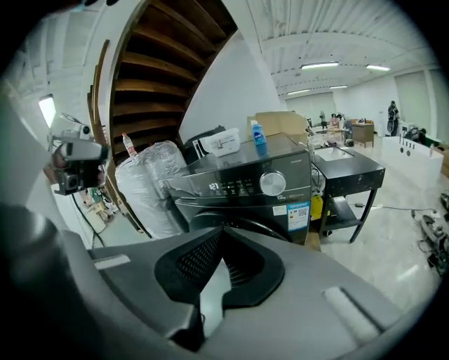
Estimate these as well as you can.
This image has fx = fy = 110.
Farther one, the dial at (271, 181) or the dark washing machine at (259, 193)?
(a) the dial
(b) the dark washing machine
b
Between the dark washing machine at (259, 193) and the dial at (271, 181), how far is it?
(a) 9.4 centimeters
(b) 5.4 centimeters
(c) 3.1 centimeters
b
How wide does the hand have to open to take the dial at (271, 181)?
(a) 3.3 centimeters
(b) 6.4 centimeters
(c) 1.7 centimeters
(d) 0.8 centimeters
b
